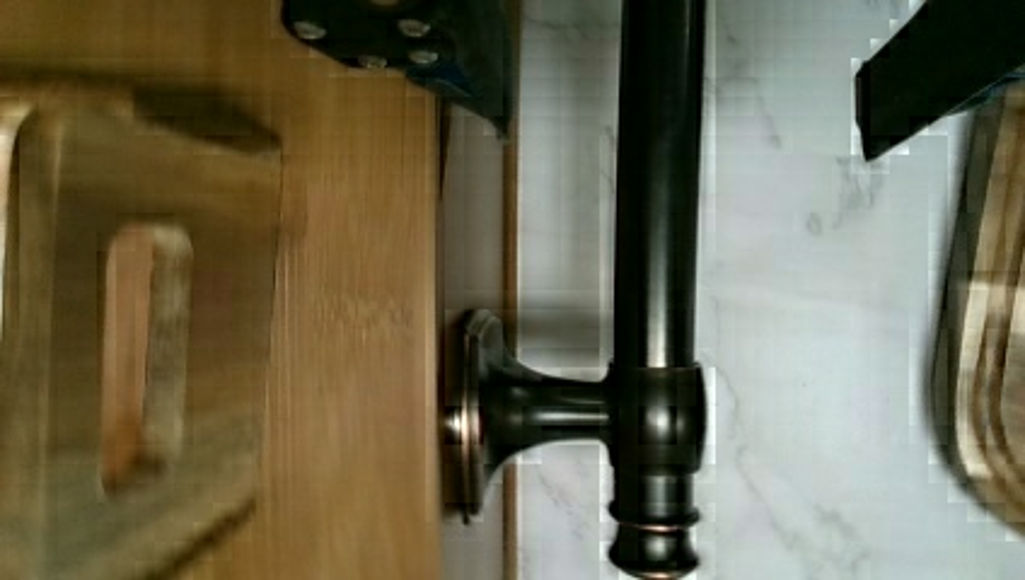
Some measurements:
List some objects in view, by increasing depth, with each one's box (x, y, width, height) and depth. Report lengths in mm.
wooden tray: [0, 80, 280, 500], 122 mm
dark bronze metal bar: [445, 0, 261, 578], 189 mm
wooden tray: [933, 87, 92, 445], 245 mm

